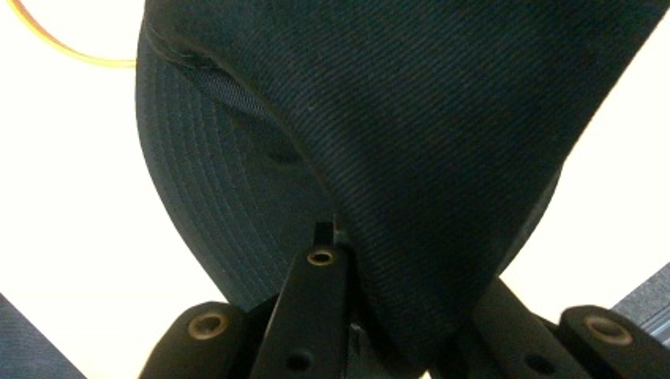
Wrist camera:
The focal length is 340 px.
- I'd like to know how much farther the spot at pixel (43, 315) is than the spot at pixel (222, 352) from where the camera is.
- Roughly 8 inches farther from the camera.
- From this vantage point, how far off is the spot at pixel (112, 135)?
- Close to 9 inches.
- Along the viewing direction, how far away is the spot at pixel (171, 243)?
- Approximately 10 inches.
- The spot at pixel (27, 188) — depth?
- I'd estimate 9 inches.
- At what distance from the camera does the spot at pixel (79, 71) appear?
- The spot at pixel (79, 71) sits about 9 inches away.
